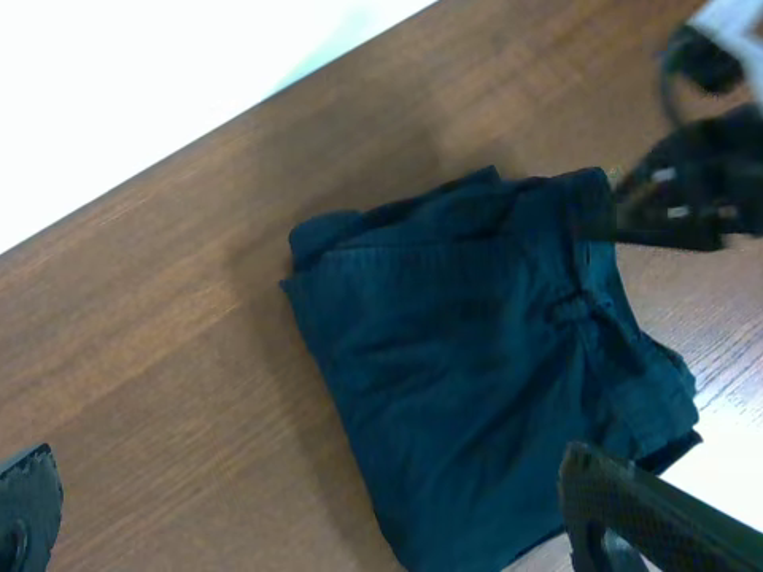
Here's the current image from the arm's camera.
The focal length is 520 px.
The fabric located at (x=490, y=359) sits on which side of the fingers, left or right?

right

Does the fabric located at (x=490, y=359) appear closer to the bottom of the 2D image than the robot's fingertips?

no

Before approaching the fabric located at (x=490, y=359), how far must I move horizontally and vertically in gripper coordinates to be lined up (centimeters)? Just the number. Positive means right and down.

(13.5, 15.0)

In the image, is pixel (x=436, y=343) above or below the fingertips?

above

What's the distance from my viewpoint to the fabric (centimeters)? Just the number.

39.3

